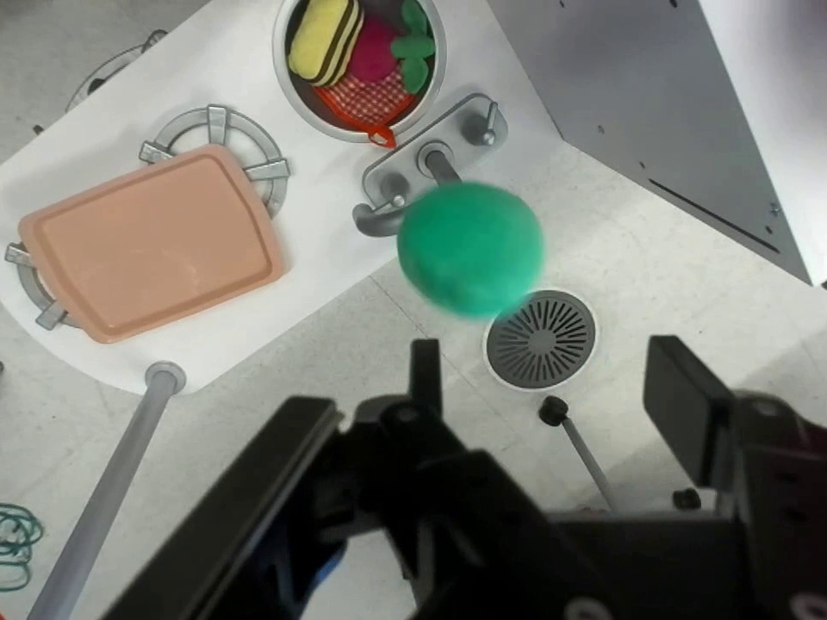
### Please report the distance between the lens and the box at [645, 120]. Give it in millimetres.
392

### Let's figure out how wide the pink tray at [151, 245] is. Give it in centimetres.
14.9

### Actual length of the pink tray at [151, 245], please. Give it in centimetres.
22.7

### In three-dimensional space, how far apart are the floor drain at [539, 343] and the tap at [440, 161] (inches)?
27.3

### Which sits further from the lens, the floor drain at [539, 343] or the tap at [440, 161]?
floor drain

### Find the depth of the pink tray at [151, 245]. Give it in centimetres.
62.4

